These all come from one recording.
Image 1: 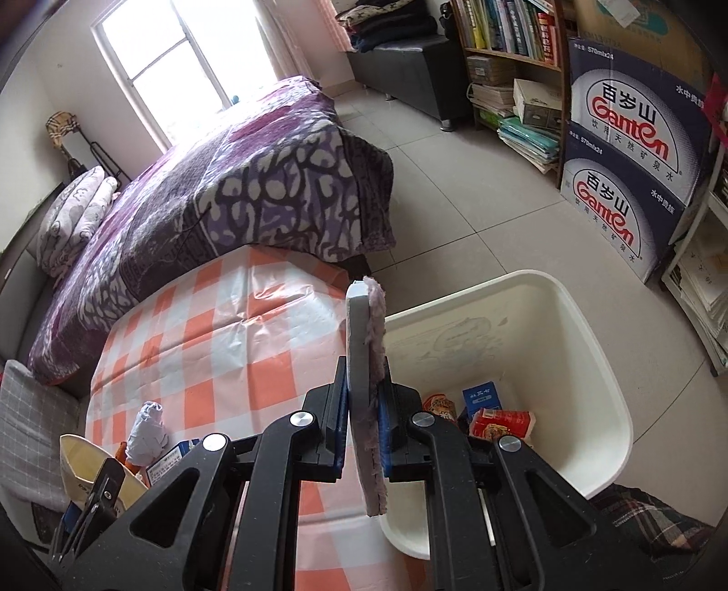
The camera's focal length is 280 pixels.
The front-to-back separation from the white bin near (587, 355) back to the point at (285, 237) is 0.261 m.
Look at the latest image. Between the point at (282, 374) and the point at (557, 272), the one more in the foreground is the point at (282, 374).
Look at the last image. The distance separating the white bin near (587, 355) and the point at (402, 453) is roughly 0.230 m.
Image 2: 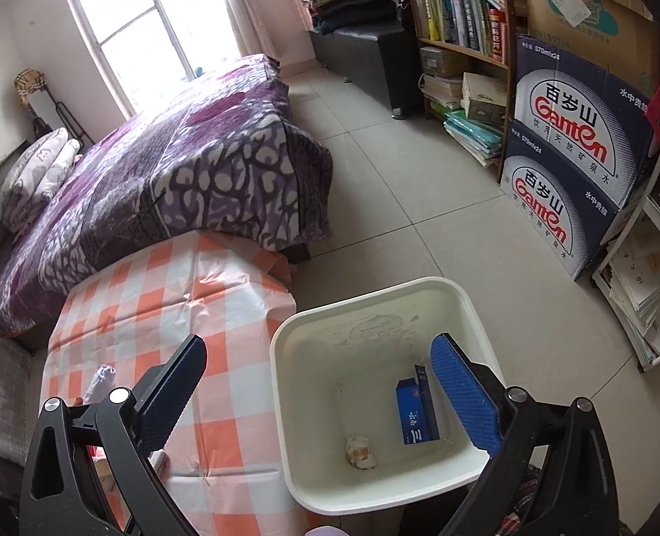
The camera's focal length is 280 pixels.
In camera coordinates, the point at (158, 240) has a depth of 0.482 m.
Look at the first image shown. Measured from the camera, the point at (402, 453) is 0.068 m away.
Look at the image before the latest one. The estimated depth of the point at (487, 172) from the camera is 0.760 m.
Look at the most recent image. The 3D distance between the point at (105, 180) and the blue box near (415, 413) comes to 0.908 m.
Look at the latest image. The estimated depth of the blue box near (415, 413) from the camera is 0.391 m.
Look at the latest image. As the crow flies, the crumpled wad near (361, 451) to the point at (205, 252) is 0.427 m.
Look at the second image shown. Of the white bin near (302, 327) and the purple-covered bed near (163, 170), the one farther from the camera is the purple-covered bed.
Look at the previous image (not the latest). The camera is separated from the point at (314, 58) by 1.589 m.
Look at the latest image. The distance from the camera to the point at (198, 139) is 0.499 m.
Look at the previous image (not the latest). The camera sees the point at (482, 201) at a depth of 0.692 m.
